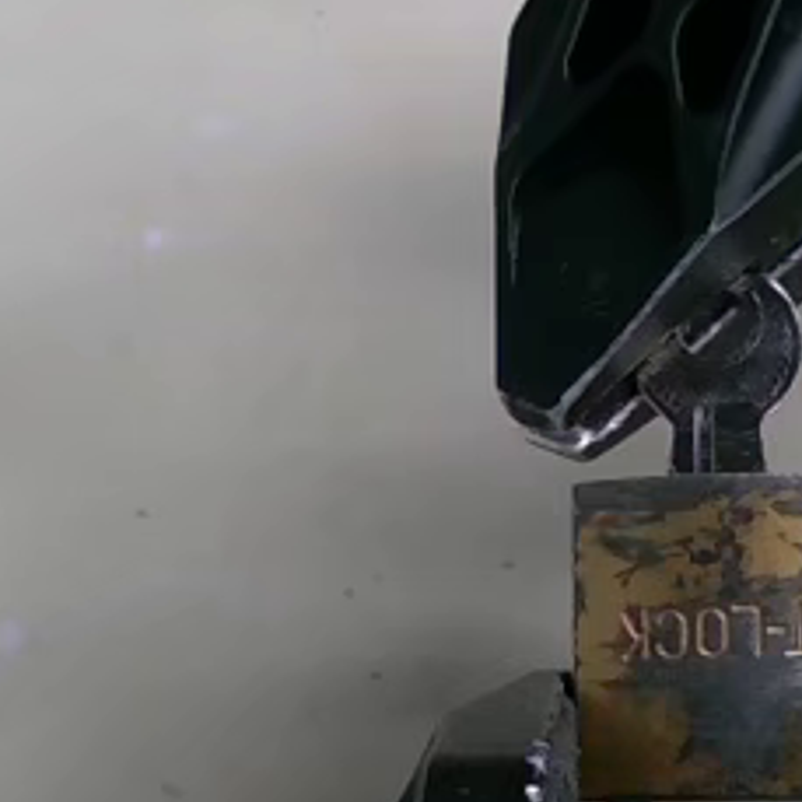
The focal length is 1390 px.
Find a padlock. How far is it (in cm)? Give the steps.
Location: (737, 635)
Edges: (738, 478), (738, 800)
Size in pixels = 800 - 478 = 322 px
True size ≈ 2.2 cm
Depth = focal length * true size / size in pixels = 1390 * 2.2 / 322 = 9.5 cm
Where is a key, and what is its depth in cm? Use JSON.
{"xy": [723, 404], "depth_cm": 10.7}
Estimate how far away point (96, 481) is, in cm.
21.9
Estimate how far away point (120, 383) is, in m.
0.231
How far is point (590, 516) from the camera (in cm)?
9.7
